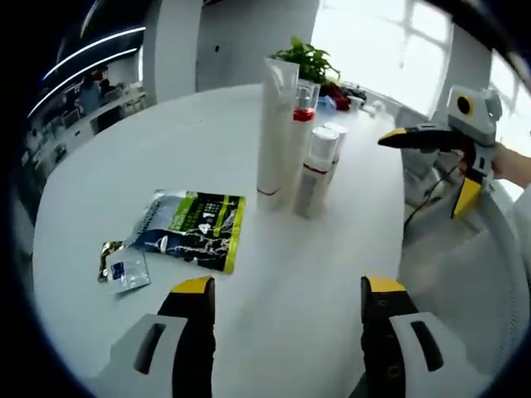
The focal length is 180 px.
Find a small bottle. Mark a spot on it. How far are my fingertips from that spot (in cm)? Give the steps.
Where the fingertips would meet: pixel (279, 271), depth ≈ 12.4 cm
Small bottle: pixel (312, 186), depth ≈ 20.1 cm
Forward = object depth - fingertip depth = 20.1 - 12.4 = 7.7 cm
Right of the fingertips ≈ 3.7 cm
Down from the fingertips ≈ -7.1 cm
Distance = sqrt(forward^2 + right^2 + down^2) = sqrt(7.7^2 + 3.7^2 + (-7.1)^2) = 11.1 cm
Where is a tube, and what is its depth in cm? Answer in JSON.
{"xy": [280, 75], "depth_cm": 12.5}
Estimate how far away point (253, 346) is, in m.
0.122
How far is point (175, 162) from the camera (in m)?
0.301
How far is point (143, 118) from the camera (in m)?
0.509
